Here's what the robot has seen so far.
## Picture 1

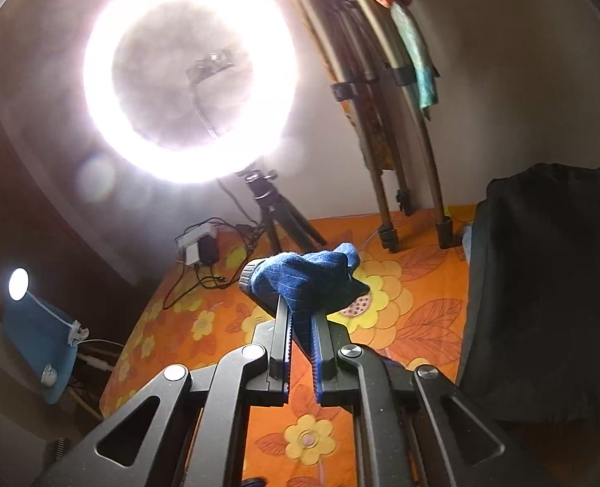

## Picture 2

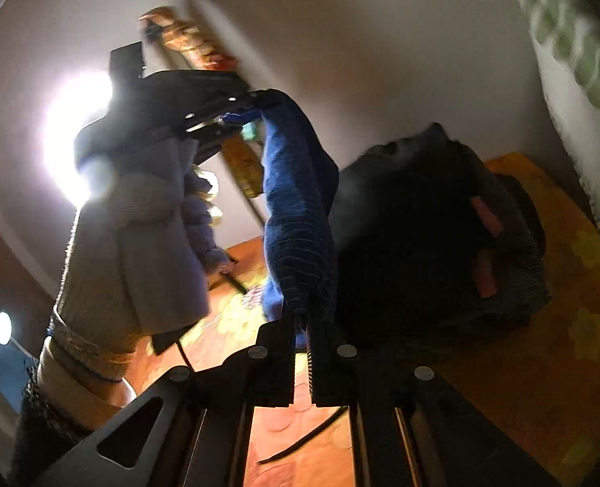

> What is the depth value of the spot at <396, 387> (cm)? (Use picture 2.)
6.6 cm
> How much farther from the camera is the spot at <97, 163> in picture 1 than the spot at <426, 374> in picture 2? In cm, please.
63.8 cm
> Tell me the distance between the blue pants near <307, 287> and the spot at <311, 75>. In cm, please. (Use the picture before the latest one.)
30.4 cm
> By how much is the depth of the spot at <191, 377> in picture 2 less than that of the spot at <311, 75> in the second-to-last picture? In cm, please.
21.7 cm
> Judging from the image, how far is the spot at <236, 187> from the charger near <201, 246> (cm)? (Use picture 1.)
18.9 cm
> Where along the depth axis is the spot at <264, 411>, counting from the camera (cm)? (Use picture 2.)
25.7 cm
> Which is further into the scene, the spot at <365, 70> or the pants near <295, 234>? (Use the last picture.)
the spot at <365, 70>
